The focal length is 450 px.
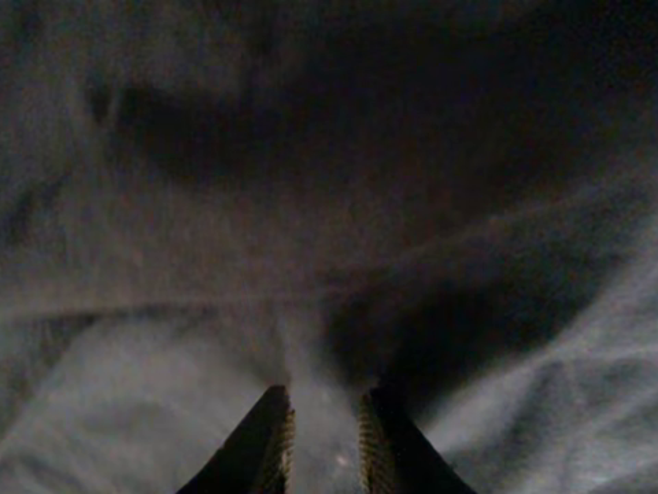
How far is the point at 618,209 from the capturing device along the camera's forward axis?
0.075 meters

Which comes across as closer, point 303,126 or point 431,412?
point 303,126

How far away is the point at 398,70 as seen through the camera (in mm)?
76

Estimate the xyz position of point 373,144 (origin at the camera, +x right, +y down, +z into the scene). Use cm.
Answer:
(0.8, -1.9, 8.3)

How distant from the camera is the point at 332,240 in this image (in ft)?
0.309

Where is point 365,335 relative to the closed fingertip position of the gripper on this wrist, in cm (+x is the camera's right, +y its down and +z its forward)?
(0.9, -1.4, 0.7)

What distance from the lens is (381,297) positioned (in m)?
0.097

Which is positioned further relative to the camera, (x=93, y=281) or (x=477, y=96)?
(x=93, y=281)

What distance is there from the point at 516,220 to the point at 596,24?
3.3 cm

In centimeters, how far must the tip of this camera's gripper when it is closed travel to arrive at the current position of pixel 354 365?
1.5

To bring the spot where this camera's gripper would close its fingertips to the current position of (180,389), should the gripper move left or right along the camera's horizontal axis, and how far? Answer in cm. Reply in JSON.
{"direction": "left", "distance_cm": 4.3}

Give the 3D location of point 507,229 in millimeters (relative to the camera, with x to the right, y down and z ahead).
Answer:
(33, -3, 82)

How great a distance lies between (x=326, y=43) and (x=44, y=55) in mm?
67

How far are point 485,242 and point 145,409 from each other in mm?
120

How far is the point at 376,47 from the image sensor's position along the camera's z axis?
0.249 feet

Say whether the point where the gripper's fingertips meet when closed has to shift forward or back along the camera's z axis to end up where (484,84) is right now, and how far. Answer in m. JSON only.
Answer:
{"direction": "back", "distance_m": 0.022}

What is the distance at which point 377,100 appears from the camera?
80 mm

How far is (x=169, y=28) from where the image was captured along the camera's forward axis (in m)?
0.085

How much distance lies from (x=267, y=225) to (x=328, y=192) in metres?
0.017

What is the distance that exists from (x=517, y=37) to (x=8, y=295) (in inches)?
6.14

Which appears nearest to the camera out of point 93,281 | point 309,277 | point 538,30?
point 538,30

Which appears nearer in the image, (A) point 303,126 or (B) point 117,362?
(A) point 303,126

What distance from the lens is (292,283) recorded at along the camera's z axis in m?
0.102

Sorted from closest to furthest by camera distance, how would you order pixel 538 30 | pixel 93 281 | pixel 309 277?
pixel 538 30
pixel 309 277
pixel 93 281

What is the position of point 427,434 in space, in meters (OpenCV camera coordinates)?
(0.024, 0.046, 0.110)

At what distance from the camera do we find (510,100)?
7.3 cm
